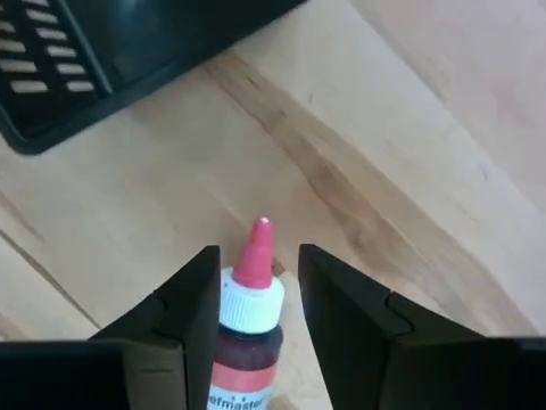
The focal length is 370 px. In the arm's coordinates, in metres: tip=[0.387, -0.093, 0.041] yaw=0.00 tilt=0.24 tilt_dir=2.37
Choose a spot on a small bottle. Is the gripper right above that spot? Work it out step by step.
Small bottle: pixel (253, 290)
Where the gripper would land: (278, 225)
Gap right in the image: about -0.008 m
Gap up in the image: about -0.020 m
Image right, in the arm's axes = (cos(yaw), sin(yaw)) = (cos(0.00), sin(0.00)) = (1.000, 0.000)
Image up, in the arm's axes = (-sin(yaw), cos(yaw)) = (0.000, 1.000)
Move = gap right * image right + gap up * image up = -0.008 * (1.000, 0.000) + (-0.020) * (0.000, 1.000) = (-0.008, -0.020) m
New position = tip + move = (0.387, -0.093) + (-0.008, -0.020) = (0.379, -0.113) m
Length of the move = sqrt((-0.008)^2 + (-0.020)^2) = 0.022 m
Lined up (within 0.02 m)? 0.022 >= 0.02, so no
